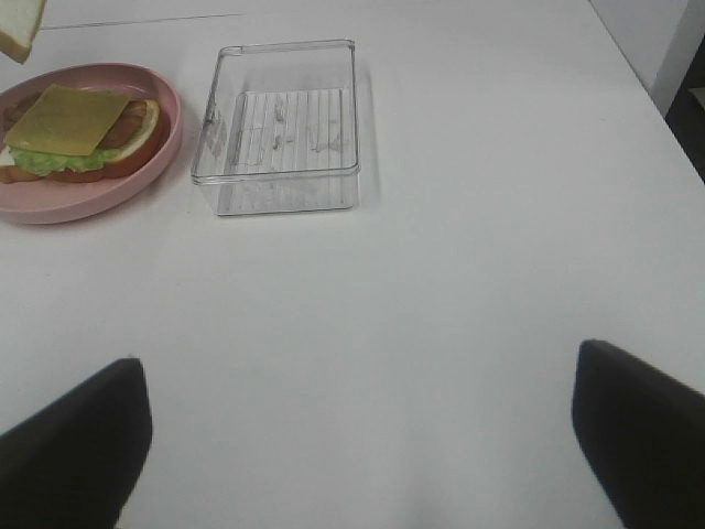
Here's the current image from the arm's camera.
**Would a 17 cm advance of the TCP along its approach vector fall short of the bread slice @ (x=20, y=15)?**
Yes

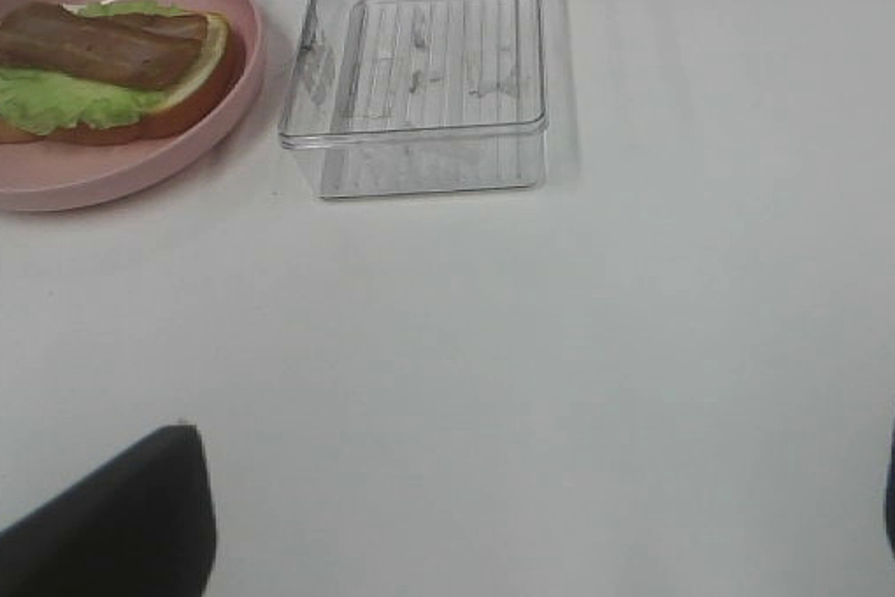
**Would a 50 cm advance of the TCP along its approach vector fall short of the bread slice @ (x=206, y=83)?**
No

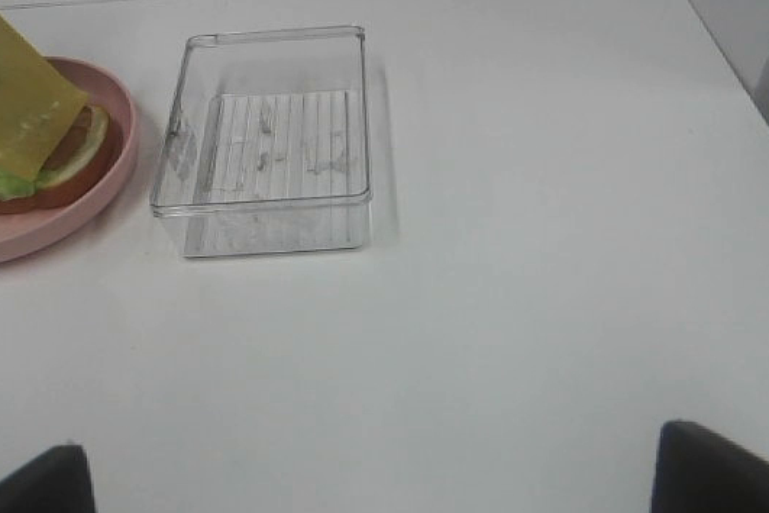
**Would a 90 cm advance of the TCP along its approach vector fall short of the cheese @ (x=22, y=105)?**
No

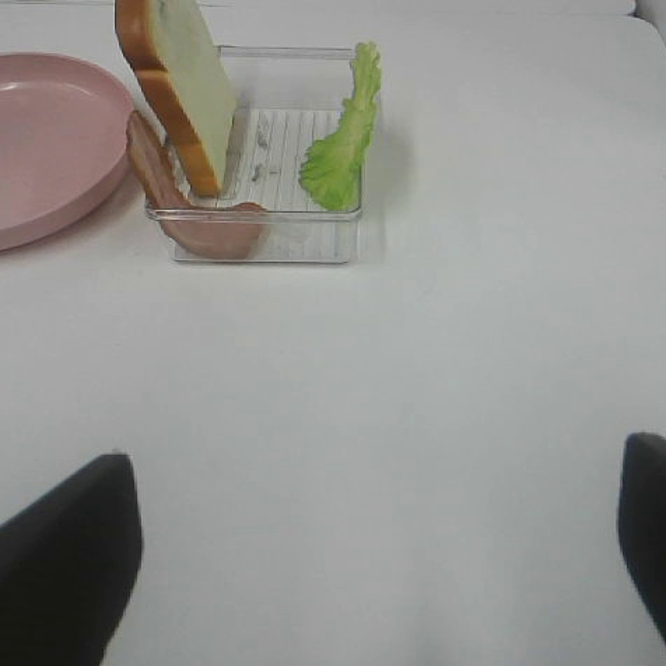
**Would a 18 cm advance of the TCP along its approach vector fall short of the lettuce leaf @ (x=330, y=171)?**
Yes

